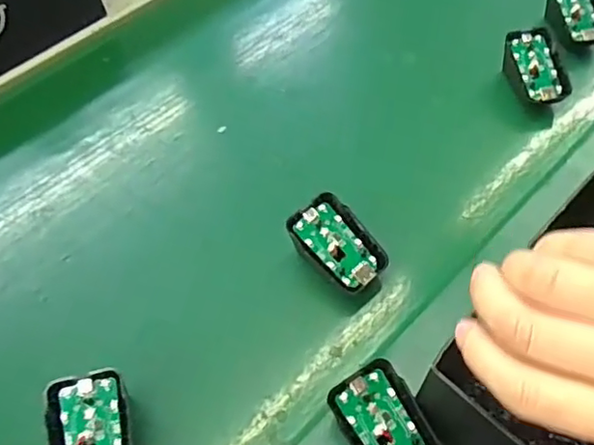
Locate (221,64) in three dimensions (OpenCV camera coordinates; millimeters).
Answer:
(-69, -153, 584)

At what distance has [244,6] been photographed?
1.973 ft

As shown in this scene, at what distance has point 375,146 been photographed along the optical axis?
0.686 meters

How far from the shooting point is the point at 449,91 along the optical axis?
70.0 centimetres

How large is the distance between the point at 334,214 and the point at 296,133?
0.245 m

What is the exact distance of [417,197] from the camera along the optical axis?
2.306 feet

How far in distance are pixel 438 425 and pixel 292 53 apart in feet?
1.368

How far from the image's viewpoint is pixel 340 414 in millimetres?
331

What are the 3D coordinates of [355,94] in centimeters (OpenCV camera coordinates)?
(7.1, -14.5, 66.9)

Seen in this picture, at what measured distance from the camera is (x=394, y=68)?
0.679 metres

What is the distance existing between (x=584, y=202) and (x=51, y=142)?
1.354 ft

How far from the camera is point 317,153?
0.658 meters

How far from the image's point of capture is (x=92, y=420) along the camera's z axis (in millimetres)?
350

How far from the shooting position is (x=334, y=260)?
0.405 metres

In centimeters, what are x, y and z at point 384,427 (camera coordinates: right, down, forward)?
(5.2, 11.7, 33.2)
